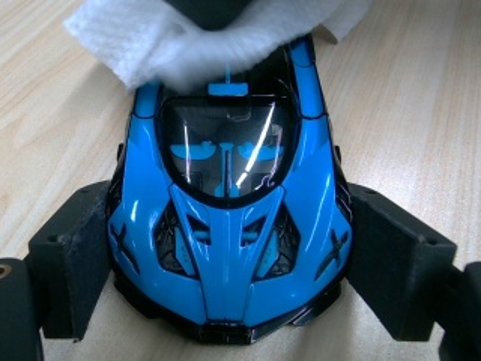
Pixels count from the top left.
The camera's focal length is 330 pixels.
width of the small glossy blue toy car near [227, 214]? approximately 6.1 cm
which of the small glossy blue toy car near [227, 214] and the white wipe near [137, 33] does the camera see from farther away the white wipe
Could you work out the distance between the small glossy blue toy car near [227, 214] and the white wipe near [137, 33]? approximately 7.2 cm
